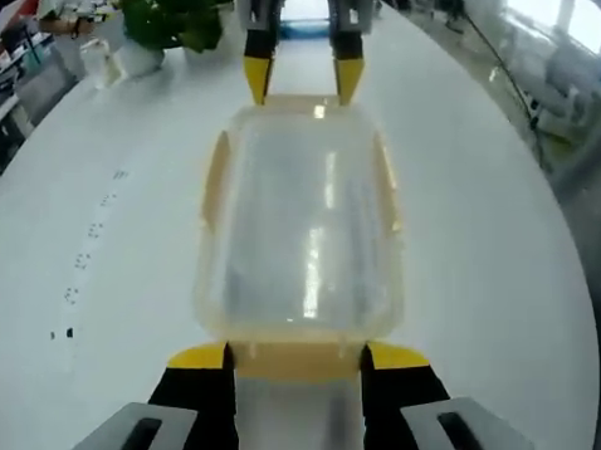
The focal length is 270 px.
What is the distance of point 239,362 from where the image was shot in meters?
0.106

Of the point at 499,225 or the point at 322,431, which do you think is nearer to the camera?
the point at 322,431

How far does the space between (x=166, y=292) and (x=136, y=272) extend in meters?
0.043

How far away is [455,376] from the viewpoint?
0.157 meters

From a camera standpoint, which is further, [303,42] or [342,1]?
[303,42]

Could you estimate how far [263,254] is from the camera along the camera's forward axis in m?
0.189

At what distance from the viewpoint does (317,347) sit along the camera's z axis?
107 millimetres

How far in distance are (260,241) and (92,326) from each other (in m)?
0.191

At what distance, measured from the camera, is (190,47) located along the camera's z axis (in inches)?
15.79

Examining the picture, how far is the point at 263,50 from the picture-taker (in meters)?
0.167

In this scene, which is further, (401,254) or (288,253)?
(401,254)

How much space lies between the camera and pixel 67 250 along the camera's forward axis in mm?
230

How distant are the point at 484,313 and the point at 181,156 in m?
0.367

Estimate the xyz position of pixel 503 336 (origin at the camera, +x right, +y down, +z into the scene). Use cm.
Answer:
(17.8, 9.8, 16.7)

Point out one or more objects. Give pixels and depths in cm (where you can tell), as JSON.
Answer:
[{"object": "container", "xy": [301, 231]}, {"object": "potted plant", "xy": [177, 4], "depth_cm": 30.7}, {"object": "table", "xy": [74, 231], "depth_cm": 24.5}]

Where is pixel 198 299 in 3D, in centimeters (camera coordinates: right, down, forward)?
(-8.1, 6.0, 19.4)

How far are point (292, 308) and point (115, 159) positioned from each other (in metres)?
0.336

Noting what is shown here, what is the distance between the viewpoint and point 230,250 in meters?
0.190
